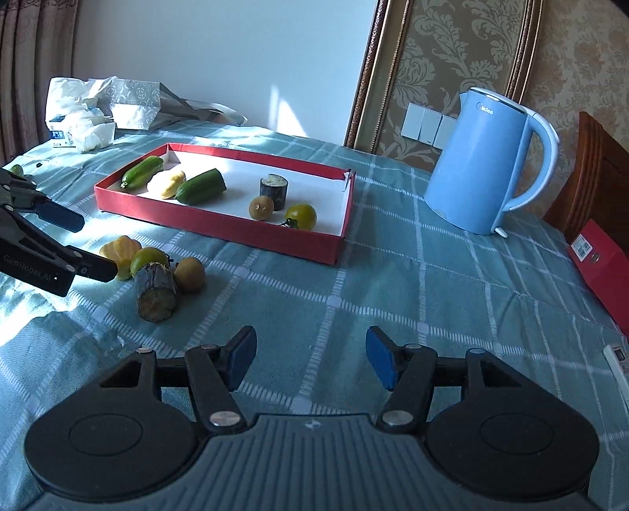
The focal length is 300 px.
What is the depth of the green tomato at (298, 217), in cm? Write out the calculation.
Physical size ≈ 3.4 cm
Opposite edges: (285, 217), (316, 217)
Size in the image = 316 - 285 = 31 px
Depth = focal length * physical size / size in the image = 300 * 3.4 / 31 = 32.9 cm
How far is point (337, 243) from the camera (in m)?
0.283
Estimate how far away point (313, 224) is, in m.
0.321
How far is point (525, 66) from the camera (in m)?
0.464
